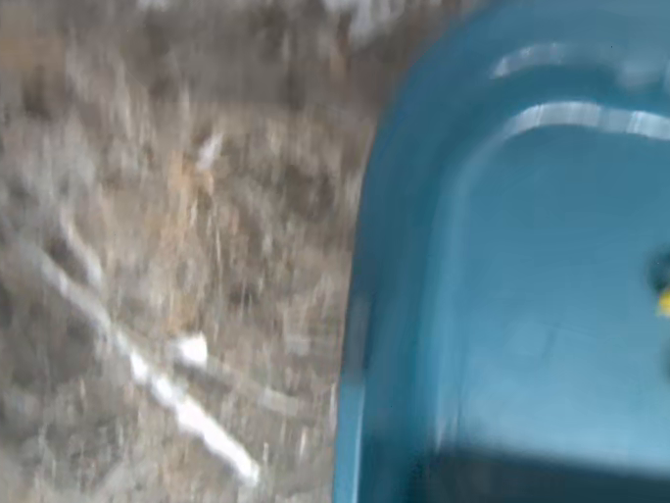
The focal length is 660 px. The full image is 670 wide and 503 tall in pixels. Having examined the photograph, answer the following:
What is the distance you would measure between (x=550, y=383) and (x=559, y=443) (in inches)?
0.72

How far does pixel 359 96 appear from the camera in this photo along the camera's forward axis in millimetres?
205

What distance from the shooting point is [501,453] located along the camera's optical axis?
0.197 metres

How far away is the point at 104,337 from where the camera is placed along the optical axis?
22.4 cm

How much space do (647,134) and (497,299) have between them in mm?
65

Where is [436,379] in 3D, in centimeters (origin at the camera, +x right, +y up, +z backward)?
(3.0, -3.6, -19.8)

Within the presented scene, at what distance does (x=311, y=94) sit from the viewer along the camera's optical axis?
208 mm

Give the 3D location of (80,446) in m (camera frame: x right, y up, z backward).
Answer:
(-0.071, -0.056, -0.228)

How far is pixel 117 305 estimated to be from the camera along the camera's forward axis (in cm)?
22.3

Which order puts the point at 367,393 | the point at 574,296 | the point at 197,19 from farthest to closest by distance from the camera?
the point at 197,19 → the point at 574,296 → the point at 367,393

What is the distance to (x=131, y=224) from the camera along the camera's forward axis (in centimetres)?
22.1

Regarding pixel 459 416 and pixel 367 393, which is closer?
pixel 367 393

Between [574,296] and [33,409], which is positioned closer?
[574,296]

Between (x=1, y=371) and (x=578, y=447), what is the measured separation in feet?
0.564

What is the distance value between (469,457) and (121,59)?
0.145 metres

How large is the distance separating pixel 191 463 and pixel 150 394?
23 mm

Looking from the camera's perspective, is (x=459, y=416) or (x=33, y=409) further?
(x=33, y=409)

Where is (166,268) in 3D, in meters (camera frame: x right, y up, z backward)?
(-0.045, -0.006, -0.220)

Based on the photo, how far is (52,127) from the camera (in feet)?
0.734

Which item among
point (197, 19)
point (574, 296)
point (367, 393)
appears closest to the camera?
point (367, 393)

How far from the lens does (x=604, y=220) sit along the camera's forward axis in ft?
0.614

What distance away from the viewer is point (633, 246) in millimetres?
185

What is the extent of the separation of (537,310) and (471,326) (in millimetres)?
21
